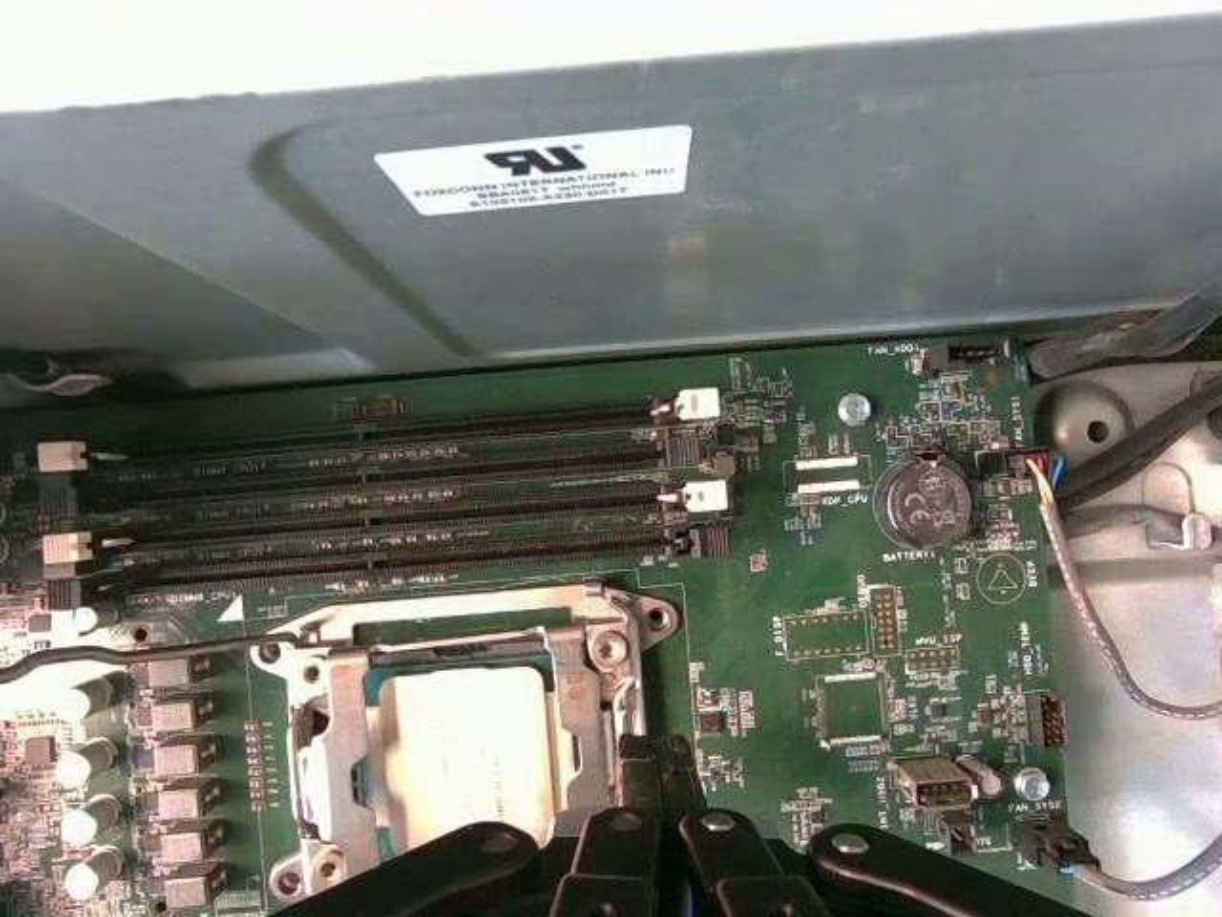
**Question:** Can you estimate how wide the coin battery @ [921, 501] actually is, in cm? Answer in a sentence.
**Answer:** Measured across, the coin battery @ [921, 501] comes to 2.3 centimeters.

**Question:** Looking at this photo, what's the depth of the thin metal lever rod @ [191, 650], in cm? Answer in a sentence.
**Answer:** Along the camera's viewing axis, the thin metal lever rod @ [191, 650] is 17.1 centimeters out.

**Question:** How distant is the coin battery @ [921, 501] from the cpu cover @ [346, 734], in cm? Answer in a sentence.
**Answer:** The cpu cover @ [346, 734] and the coin battery @ [921, 501] sit about 14.2 centimeters from each other.

